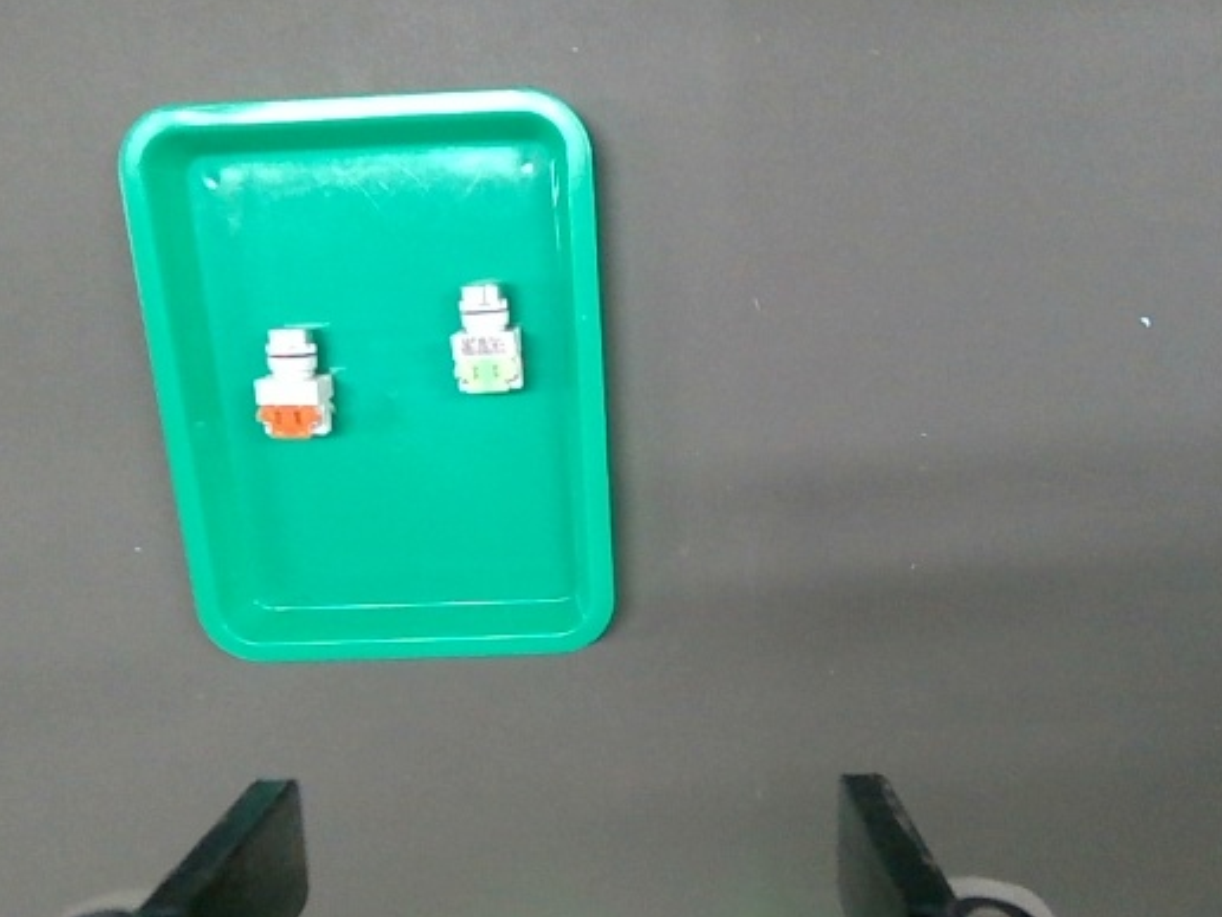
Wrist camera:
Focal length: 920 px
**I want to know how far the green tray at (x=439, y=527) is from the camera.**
58.7 cm

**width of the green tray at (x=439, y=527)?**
26.5 cm

